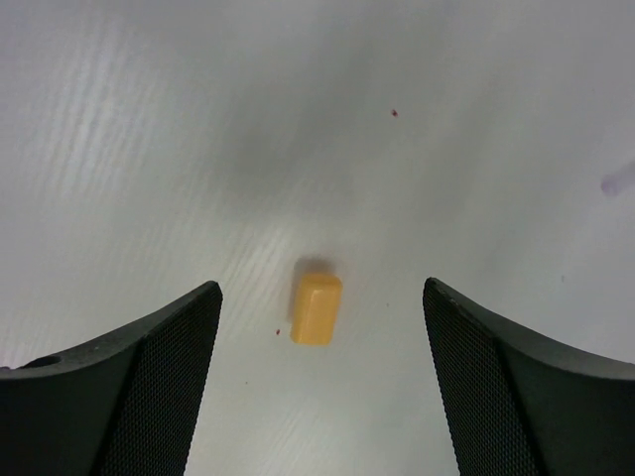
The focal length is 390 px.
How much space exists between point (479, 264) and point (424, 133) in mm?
91

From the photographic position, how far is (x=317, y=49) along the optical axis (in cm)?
17.5

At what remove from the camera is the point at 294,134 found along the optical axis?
0.611 feet

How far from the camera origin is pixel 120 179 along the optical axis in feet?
0.583

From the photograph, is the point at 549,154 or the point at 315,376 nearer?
the point at 549,154

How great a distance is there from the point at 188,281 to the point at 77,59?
0.360 ft

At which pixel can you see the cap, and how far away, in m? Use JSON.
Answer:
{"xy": [316, 308], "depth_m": 0.208}

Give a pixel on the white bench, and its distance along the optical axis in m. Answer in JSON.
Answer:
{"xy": [149, 119], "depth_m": 0.171}

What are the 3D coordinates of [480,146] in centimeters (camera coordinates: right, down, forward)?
(8.5, -5.0, 20.9)

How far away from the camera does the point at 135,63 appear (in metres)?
0.162

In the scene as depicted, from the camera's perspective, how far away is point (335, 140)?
0.192 meters

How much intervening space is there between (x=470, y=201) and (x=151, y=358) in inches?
7.31

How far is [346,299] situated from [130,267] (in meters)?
0.117

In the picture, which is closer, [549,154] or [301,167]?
[301,167]

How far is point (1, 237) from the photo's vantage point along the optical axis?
17.6 centimetres

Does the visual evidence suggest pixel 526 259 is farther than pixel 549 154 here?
Yes

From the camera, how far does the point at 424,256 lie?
22.8 cm

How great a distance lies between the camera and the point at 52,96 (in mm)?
160

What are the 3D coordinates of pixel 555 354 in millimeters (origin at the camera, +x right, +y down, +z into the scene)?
(47, 23, 78)
